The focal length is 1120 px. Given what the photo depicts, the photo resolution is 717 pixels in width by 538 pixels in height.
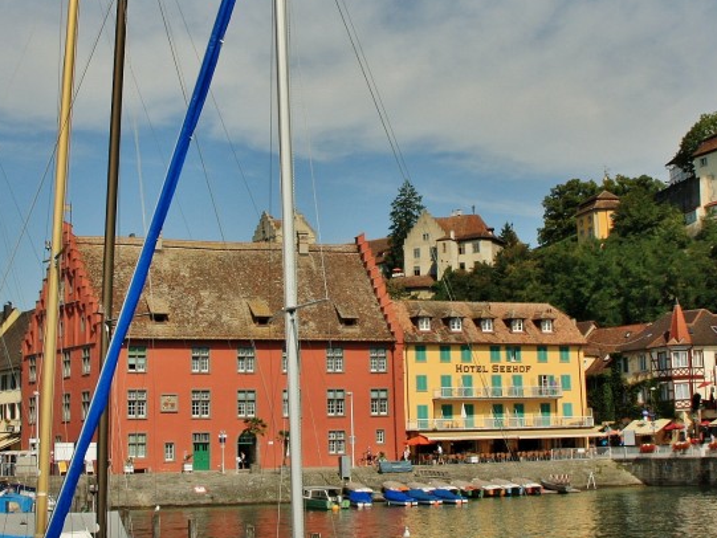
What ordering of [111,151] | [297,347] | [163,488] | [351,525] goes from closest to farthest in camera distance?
1. [297,347]
2. [111,151]
3. [351,525]
4. [163,488]

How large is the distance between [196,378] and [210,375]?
3.28 feet

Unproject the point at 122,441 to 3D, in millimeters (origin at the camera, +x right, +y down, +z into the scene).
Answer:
(-15890, 11619, 75705)

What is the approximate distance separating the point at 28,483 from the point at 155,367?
12.6 meters

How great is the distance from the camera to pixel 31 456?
74.9 m

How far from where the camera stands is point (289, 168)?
60.0ft

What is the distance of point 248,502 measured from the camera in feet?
234

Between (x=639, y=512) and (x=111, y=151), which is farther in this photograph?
(x=639, y=512)

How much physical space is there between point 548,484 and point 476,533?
28.5 meters

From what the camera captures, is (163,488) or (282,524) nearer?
(282,524)

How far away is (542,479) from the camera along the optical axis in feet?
261

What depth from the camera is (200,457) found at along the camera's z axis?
3093 inches

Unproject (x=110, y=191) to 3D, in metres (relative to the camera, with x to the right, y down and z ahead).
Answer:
(-5.87, -1.83, 26.36)

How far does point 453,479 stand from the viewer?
76961 mm

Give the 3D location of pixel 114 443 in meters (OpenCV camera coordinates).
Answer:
(-16.17, 11.52, 74.51)

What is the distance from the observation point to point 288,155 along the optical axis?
18245mm

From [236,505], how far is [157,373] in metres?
12.7

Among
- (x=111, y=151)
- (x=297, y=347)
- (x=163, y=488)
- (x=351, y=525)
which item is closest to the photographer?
(x=297, y=347)

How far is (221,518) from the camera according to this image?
200 feet

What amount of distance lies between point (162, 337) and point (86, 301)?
19.8ft

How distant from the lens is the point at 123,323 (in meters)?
17.5

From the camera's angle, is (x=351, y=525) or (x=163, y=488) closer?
(x=351, y=525)

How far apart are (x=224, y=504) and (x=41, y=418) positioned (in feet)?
154
